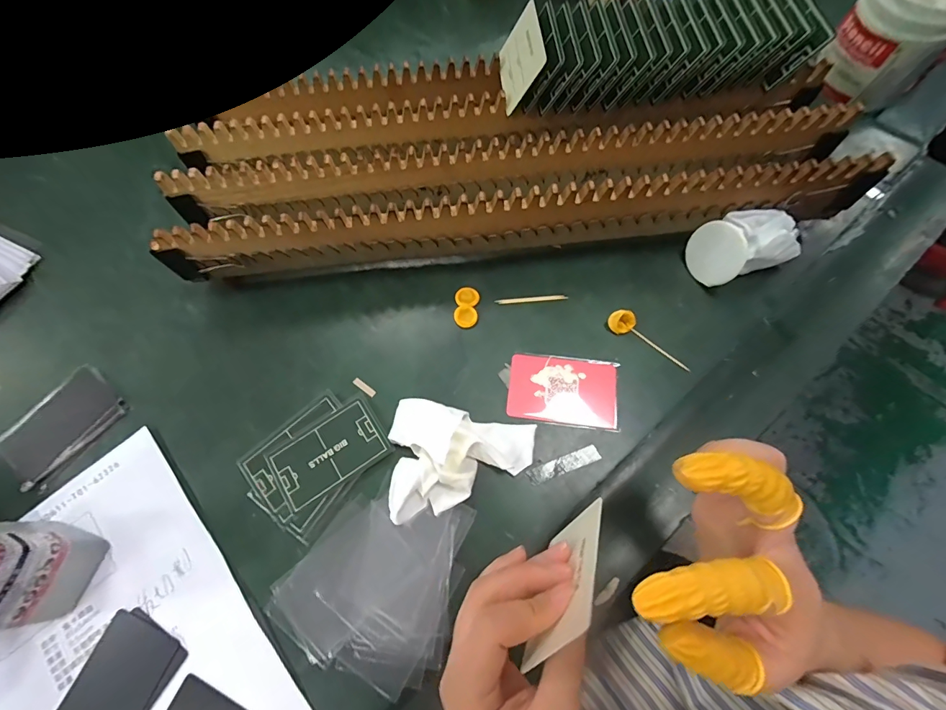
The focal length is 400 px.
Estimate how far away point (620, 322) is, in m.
0.33
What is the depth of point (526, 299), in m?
0.36
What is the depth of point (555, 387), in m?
0.33
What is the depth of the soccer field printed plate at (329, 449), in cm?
31.5
